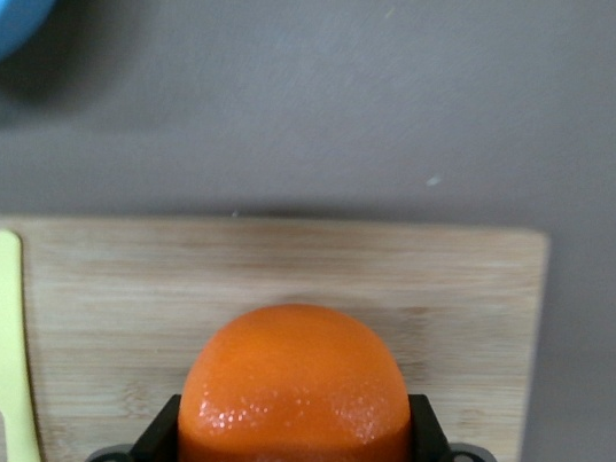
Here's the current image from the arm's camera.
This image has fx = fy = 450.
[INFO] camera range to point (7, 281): 0.19 meters
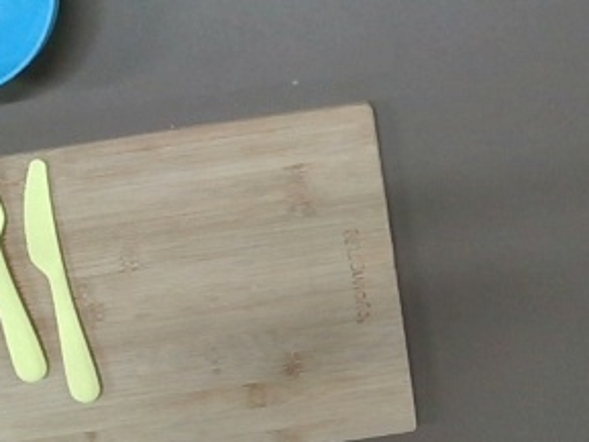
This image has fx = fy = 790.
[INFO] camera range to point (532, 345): 0.57 meters
